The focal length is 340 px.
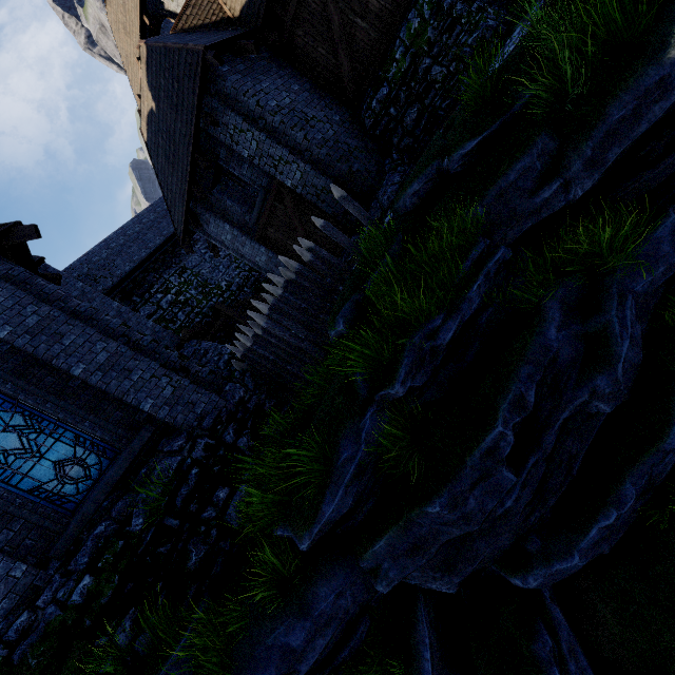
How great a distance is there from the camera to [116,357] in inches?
285

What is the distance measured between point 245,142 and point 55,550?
10331 mm

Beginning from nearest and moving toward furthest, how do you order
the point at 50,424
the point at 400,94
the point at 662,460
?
the point at 662,460
the point at 50,424
the point at 400,94

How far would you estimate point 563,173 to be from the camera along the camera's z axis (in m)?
4.77

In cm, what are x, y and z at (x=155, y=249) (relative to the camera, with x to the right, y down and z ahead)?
(-1214, -588, 2252)

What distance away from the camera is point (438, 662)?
499 cm

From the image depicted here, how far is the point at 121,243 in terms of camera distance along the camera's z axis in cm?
2170

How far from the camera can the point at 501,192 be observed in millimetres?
5215

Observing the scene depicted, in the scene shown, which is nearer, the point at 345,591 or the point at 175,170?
the point at 345,591

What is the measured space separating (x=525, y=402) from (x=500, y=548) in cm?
223

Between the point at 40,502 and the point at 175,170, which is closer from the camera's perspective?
the point at 40,502

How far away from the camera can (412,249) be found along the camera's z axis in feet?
17.3

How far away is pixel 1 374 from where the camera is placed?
20.8ft

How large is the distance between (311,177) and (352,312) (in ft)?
18.8

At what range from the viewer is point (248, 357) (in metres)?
8.36

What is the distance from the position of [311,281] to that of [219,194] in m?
6.29

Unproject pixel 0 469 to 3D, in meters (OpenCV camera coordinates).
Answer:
(-6.06, 2.38, 6.07)

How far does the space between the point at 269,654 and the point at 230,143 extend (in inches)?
460

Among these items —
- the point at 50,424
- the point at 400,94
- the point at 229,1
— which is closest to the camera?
the point at 50,424

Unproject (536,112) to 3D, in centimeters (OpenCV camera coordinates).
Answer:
(299, -339, 508)

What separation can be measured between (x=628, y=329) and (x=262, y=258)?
37.7 feet

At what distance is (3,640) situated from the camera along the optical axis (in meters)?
4.80

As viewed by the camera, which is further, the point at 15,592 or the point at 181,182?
the point at 181,182
